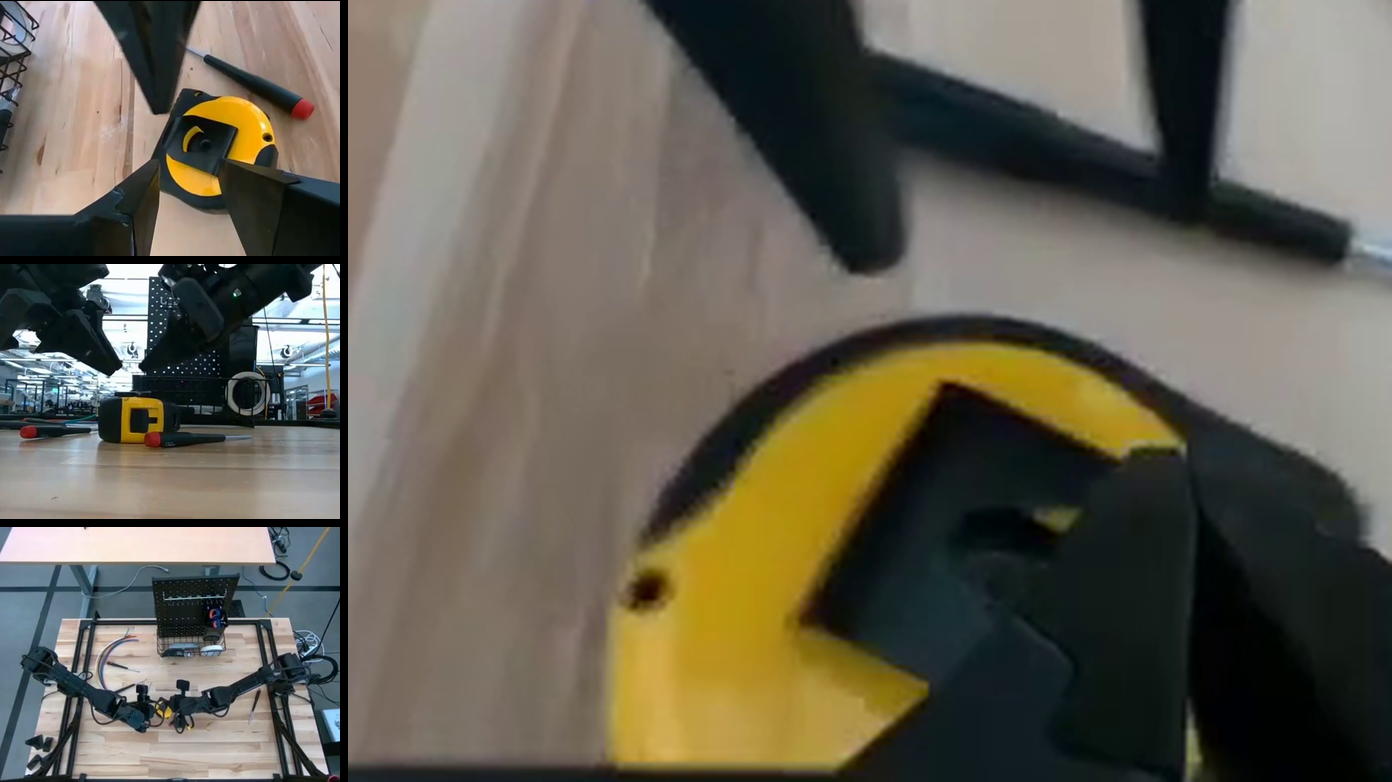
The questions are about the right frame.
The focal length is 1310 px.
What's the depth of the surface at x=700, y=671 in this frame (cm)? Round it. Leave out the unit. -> 14
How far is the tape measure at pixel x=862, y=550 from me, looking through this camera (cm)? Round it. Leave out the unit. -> 14
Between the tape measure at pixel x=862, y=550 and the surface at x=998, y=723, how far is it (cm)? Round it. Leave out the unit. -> 8
